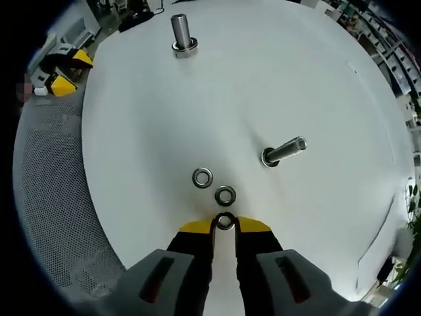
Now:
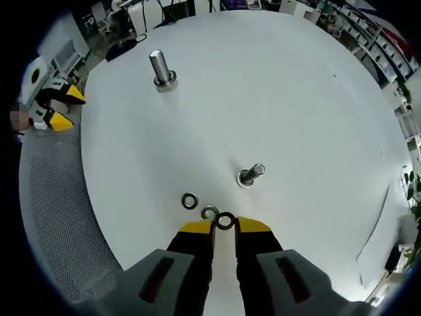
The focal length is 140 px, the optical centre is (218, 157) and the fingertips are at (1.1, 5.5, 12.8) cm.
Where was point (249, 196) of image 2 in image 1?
[270, 179]
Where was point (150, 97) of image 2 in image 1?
[166, 62]
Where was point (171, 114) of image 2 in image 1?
[188, 80]
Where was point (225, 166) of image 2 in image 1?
[245, 142]
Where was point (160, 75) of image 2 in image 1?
[180, 39]
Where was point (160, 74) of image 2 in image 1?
[180, 38]
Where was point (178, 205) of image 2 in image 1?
[188, 182]
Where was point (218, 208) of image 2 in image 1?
[235, 190]
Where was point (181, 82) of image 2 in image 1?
[201, 51]
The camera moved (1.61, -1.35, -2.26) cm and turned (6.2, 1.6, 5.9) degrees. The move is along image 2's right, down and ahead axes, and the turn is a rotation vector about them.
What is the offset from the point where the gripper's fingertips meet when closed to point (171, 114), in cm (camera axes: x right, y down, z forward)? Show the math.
Match in image 1: (188, 80)
Lens distortion: too large to triangulate
Depth ≈ 18.1 cm
Right of the camera ≈ -6.6 cm
Down from the camera ≈ -6.0 cm
Offset = (right, down, depth) - fingertips = (-6.6, -6.0, 18.1) - (1.1, 5.5, 12.8) = (-7.7, -11.5, 5.3) cm
Would the fingertips close on that exact spot? no
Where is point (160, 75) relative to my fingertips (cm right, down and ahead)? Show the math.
Match in image 1: (180, 39)
Lens distortion: too large to triangulate
Depth ≈ 16.4 cm
Right of the camera ≈ -8.3 cm
Down from the camera ≈ -11.9 cm
Offset = (right, down, depth) - fingertips = (-8.3, -11.9, 16.4) - (1.1, 5.5, 12.8) = (-9.4, -17.4, 3.6) cm
Would the fingertips close on that exact spot? no
